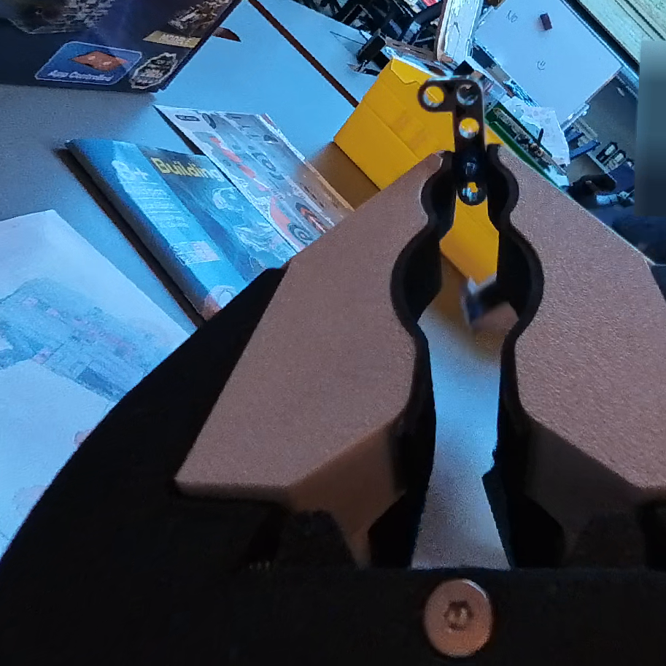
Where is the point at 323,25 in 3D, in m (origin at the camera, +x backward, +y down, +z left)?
(-1.015, -0.561, 0.021)

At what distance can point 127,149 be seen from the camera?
309 millimetres

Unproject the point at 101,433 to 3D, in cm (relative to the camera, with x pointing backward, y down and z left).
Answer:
(-8.3, 1.0, 2.6)

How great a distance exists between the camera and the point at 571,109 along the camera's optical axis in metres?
3.426

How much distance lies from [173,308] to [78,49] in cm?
13.9

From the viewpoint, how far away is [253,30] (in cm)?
63.8

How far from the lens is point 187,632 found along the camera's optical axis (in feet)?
0.197

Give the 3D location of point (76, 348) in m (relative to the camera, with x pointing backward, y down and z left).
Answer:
(-0.225, 0.001, 0.080)

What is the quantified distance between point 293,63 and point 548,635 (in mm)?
690

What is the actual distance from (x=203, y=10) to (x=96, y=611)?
13.19 inches

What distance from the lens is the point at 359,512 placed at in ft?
0.257

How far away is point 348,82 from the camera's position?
2.703ft

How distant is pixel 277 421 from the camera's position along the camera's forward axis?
0.079 metres

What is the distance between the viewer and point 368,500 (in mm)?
77

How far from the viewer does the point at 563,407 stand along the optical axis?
0.234 feet
